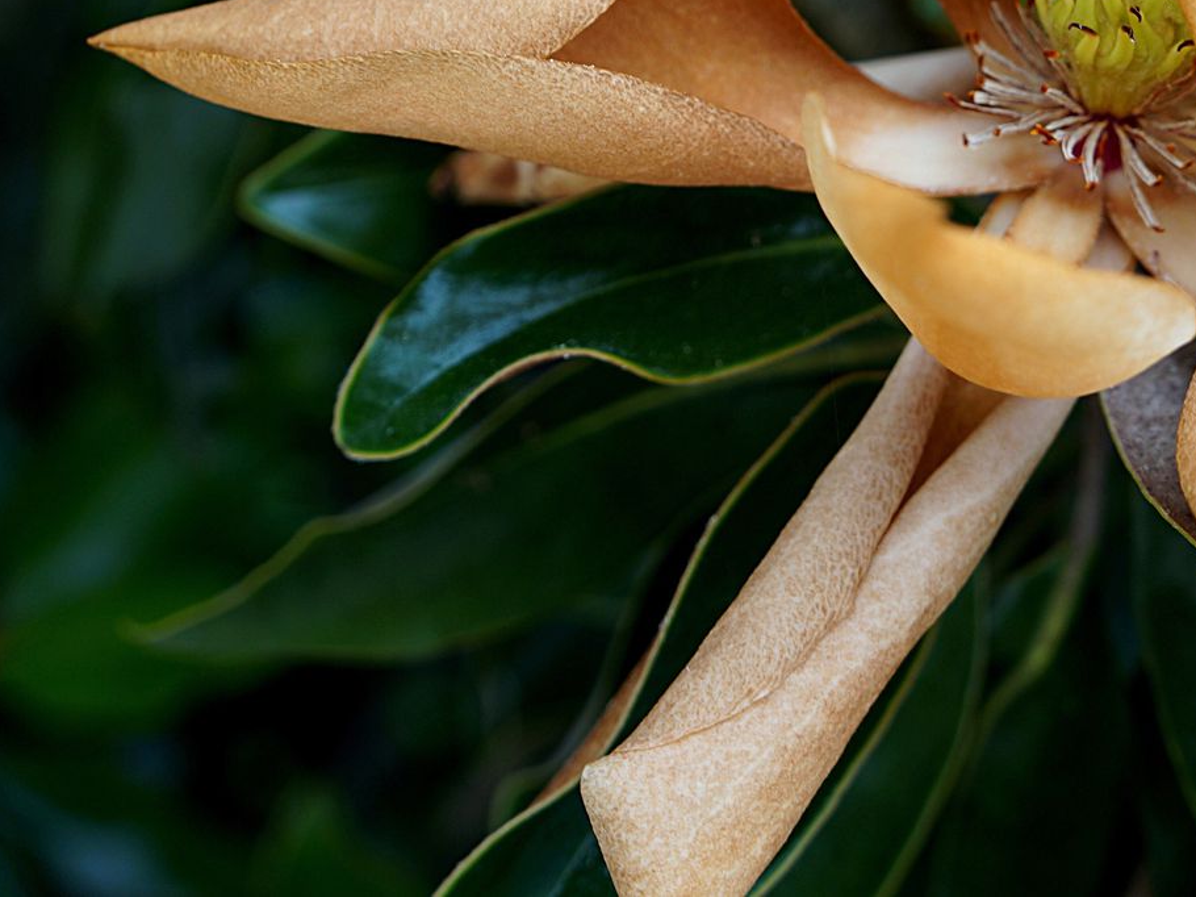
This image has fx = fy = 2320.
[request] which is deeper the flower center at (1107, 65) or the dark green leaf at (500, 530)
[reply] dark green leaf
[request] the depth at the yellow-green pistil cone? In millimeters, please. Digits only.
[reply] 211
